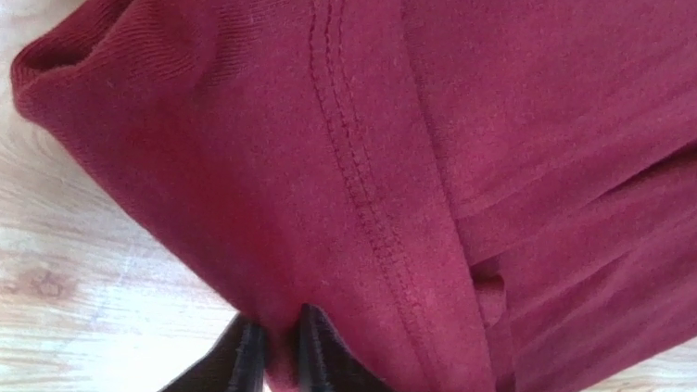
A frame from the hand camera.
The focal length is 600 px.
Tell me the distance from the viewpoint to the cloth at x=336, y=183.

15 cm

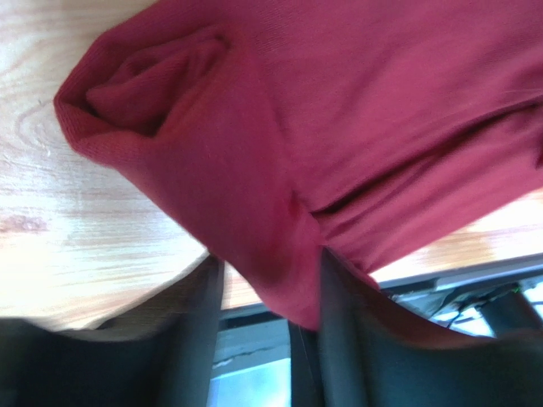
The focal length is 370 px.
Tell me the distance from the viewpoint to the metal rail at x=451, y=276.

40 cm

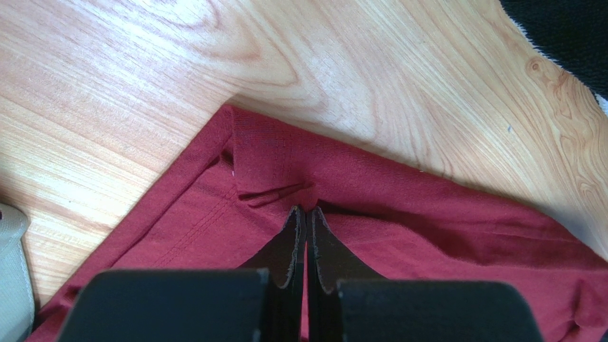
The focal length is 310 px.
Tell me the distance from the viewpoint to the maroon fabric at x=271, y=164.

15 cm

